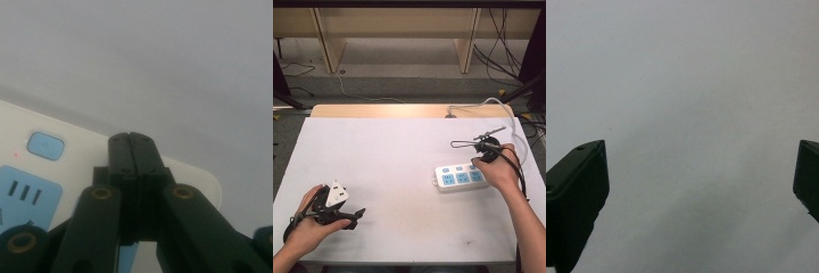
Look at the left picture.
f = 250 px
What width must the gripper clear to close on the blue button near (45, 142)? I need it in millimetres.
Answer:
12
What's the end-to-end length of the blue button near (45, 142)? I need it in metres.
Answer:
0.018
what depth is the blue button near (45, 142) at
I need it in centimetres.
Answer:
12.8
